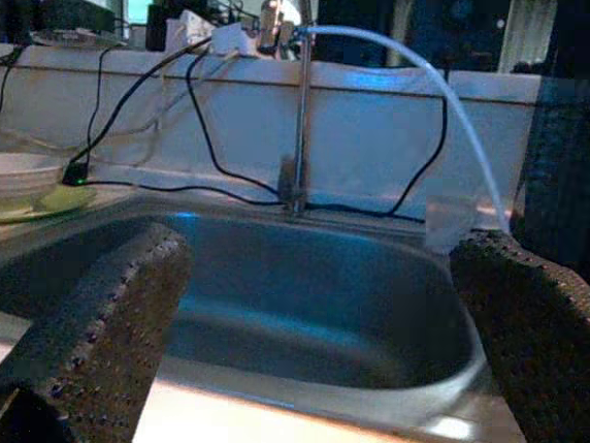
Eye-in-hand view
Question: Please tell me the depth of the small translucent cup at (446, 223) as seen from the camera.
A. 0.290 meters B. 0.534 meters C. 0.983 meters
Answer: B.

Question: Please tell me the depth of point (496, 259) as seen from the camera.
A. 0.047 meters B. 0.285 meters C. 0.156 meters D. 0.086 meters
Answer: D.

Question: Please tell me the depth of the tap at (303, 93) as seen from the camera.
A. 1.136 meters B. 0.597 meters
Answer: B.

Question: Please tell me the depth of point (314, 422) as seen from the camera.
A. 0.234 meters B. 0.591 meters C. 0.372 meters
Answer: A.

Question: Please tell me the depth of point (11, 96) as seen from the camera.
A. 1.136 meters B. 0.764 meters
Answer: B.

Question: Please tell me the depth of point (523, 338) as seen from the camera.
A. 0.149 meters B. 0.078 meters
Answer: B.

